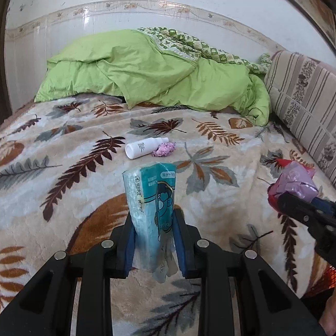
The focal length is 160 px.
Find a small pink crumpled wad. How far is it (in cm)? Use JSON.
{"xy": [164, 150], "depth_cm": 30.7}
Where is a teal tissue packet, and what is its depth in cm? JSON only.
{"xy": [149, 196], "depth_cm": 9.3}
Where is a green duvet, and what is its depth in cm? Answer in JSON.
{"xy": [156, 75], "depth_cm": 49.0}
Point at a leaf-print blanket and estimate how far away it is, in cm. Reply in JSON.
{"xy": [27, 186], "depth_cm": 20.4}
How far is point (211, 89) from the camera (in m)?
0.562
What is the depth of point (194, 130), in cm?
42.4
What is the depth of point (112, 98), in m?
0.541
